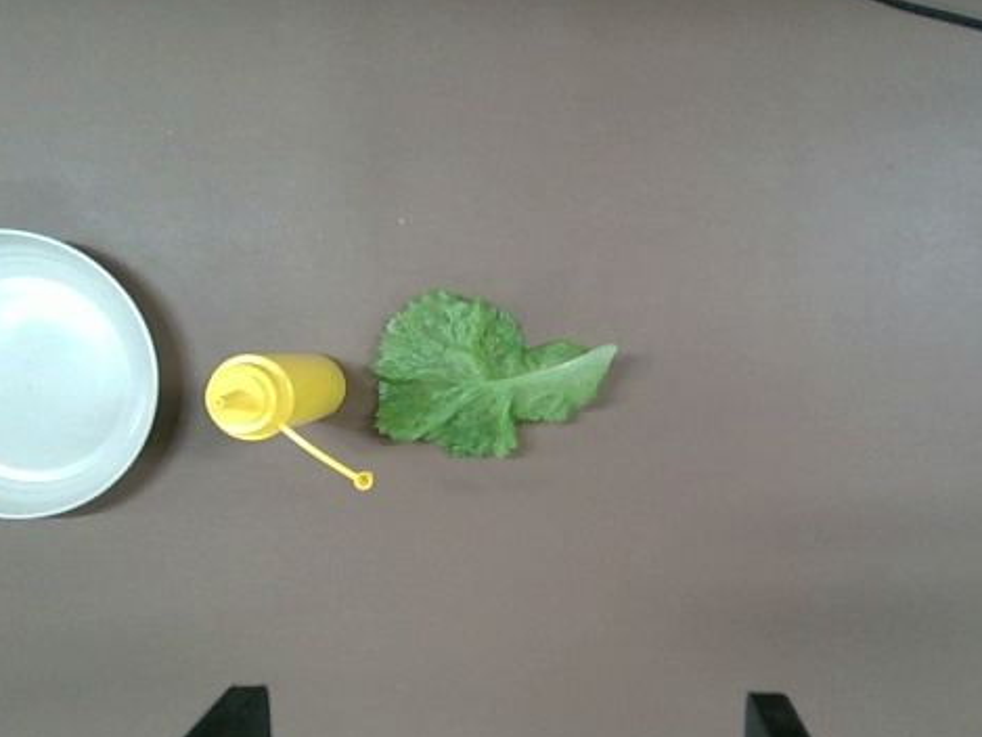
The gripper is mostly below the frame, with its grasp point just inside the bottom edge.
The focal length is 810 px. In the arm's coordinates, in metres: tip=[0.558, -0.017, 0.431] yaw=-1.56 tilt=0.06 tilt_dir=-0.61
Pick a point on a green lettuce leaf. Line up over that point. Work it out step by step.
Green lettuce leaf: at (459, 371)
Where the gripper would land: (528, 457)
Error right in the picture ≈ -0.046 m
Error up in the picture ≈ 0.064 m
Picture right, in the arm's axes = (cos(yaw), sin(yaw)) = (cos(-1.56), sin(-1.56)) = (0.011, -1.000)
Picture up, in the arm's axes = (-sin(yaw), cos(yaw)) = (1.000, 0.011)
Move = error right × picture right + error up × picture up = -0.046 × (0.011, -1.000) + 0.064 × (1.000, 0.011) = (0.063, 0.047) m
Goal = tip + move = (0.558, -0.017) + (0.063, 0.047) = (0.621, 0.030) m
Length of the move = √(0.063² + 0.047²) = 0.079 m
Lined up to begin with (within 0.02 m)? 0.079 ≥ 0.02, so no
